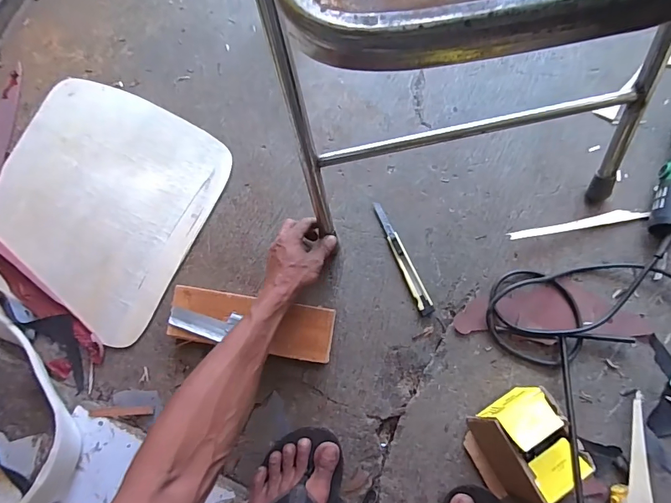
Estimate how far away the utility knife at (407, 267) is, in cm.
60.0
